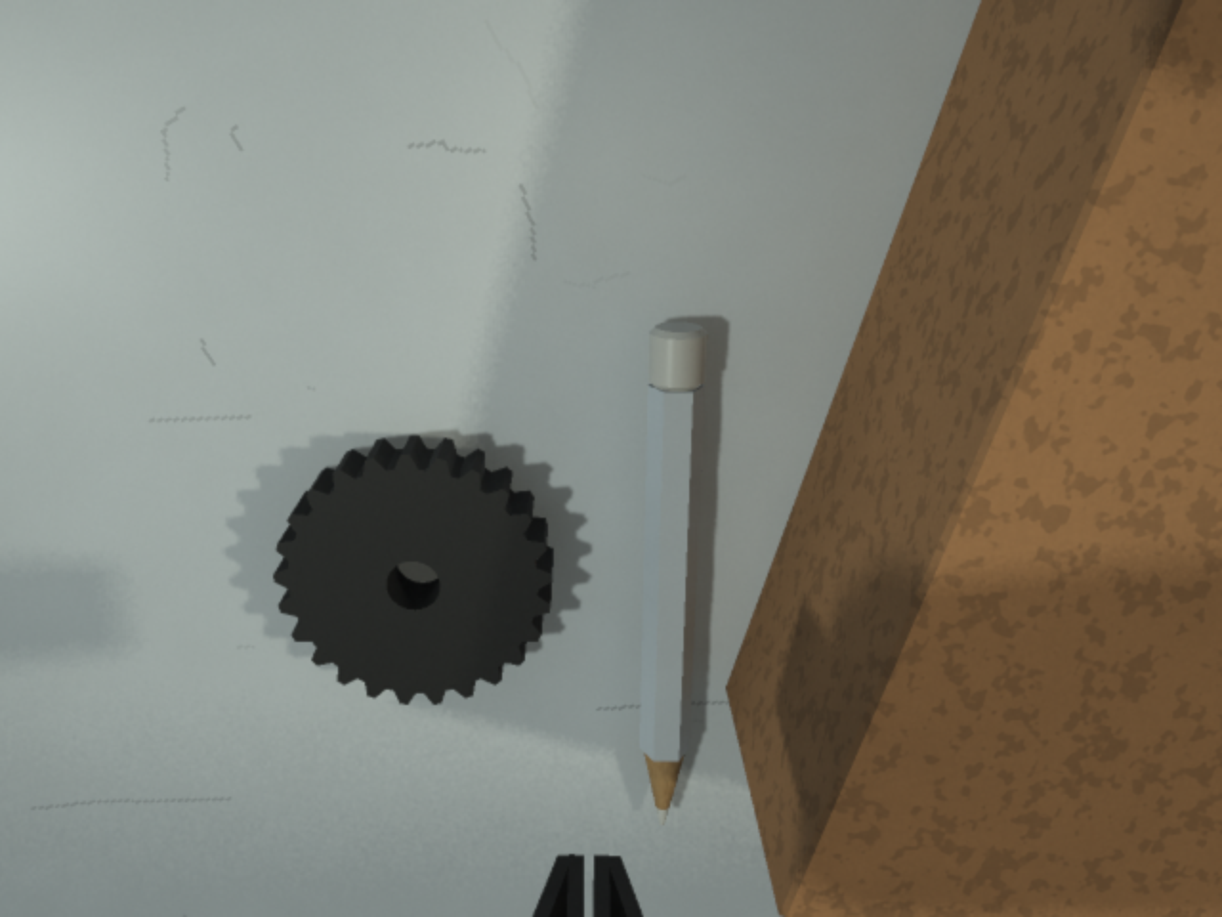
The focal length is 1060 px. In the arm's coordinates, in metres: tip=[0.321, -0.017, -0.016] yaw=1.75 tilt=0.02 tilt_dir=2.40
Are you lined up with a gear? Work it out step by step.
Gear: pixel (401, 612)
Going straight down, the gripper lands at: (585, 597)
Offset right in the picture ≈ -0.033 m
Offset up in the picture ≈ 0.003 m
Picture right, in the arm's axes = (cos(yaw), sin(yaw)) = (cos(1.75), sin(1.75)) = (-0.178, 0.984)
Picture up, in the arm's axes = (-sin(yaw), cos(yaw)) = (-0.984, -0.178)
Move = offset right · picture right + offset up · picture up = -0.033 · (-0.178, 0.984) + 0.003 · (-0.984, -0.178) = (0.003, -0.033) m
Goal = tip + move = (0.321, -0.017) + (0.003, -0.033) = (0.324, -0.050) m
Length of the move = √(0.003² + (-0.033)²) = 0.033 m
Lined up (within 0.02 m)? 0.033 ≥ 0.02, so no
